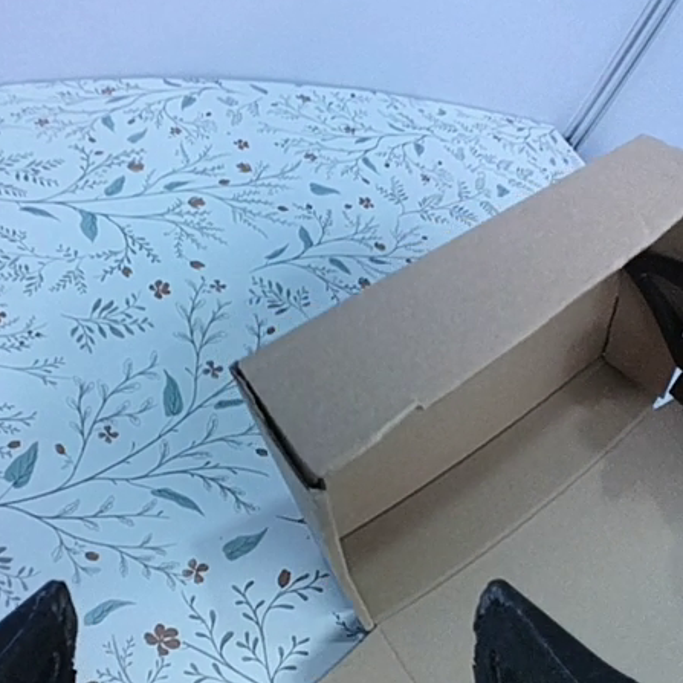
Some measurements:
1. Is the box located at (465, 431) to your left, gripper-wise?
No
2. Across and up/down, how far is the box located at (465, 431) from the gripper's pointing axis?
Right by 11.5 centimeters, down by 8.5 centimeters.
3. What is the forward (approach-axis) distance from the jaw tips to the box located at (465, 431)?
18.9 centimeters.
